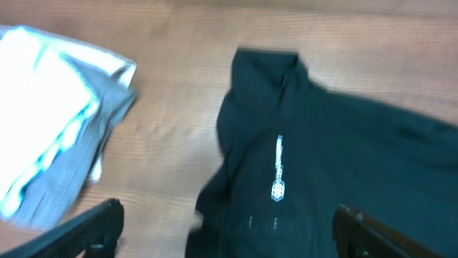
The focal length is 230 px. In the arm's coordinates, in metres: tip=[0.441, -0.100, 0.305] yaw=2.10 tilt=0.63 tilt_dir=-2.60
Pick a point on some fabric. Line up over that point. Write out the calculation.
Fabric: pixel (48, 103)
Where the gripper would land: (230, 179)
Gap right in the picture: about -0.275 m
Gap up in the picture: about 0.112 m
Picture right, in the arm's axes = (cos(yaw), sin(yaw)) = (cos(2.10), sin(2.10)) = (-0.505, 0.863)
Picture up, in the arm's axes = (-sin(yaw), cos(yaw)) = (-0.863, -0.505)
Move = gap right * picture right + gap up * picture up = -0.275 * (-0.505, 0.863) + 0.112 * (-0.863, -0.505) = (0.042, -0.294) m
Goal = tip + move = (0.441, -0.100) + (0.042, -0.294) = (0.483, -0.394) m
Distance to move = sqrt(0.042^2 + (-0.294)^2) = 0.297 m
Lined up already (within 0.02 m)? 0.297 >= 0.02, so no
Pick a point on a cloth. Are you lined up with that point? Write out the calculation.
Cloth: pixel (368, 158)
Where the gripper would land: (230, 179)
Gap right in the picture: about 0.236 m
Gap up in the picture: about 0.038 m
Picture right, in the arm's axes = (cos(yaw), sin(yaw)) = (cos(2.10), sin(2.10)) = (-0.505, 0.863)
Picture up, in the arm's axes = (-sin(yaw), cos(yaw)) = (-0.863, -0.505)
Move = gap right * picture right + gap up * picture up = 0.236 * (-0.505, 0.863) + 0.038 * (-0.863, -0.505) = (-0.152, 0.184) m
Goal = tip + move = (0.441, -0.100) + (-0.152, 0.184) = (0.289, 0.084) m
Distance to move = sqrt((-0.152)^2 + 0.184^2) = 0.239 m
Lined up (within 0.02 m)? 0.239 >= 0.02, so no
